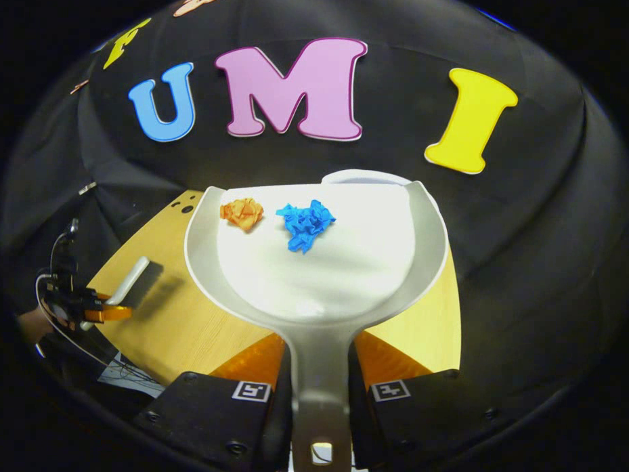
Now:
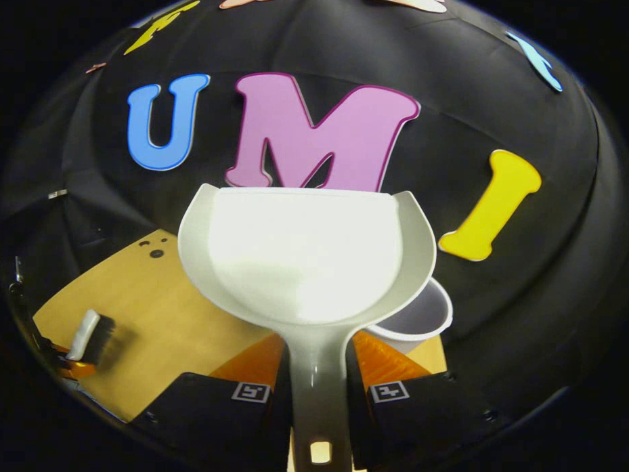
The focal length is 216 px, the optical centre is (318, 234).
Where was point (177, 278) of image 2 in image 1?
hidden
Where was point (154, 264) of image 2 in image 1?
hidden
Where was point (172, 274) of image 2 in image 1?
hidden
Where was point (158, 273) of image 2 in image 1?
hidden
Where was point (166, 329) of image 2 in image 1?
hidden
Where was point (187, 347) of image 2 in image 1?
hidden
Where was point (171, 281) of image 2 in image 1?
hidden
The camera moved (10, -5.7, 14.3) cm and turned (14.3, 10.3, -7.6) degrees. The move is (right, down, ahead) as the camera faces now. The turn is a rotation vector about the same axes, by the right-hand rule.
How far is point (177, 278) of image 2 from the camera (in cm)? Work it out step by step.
Same point in image 1: hidden, so can't triangulate
Estimated depth: about 49.6 cm
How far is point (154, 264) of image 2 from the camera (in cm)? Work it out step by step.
Same point in image 1: hidden, so can't triangulate
Estimated depth: about 50.8 cm
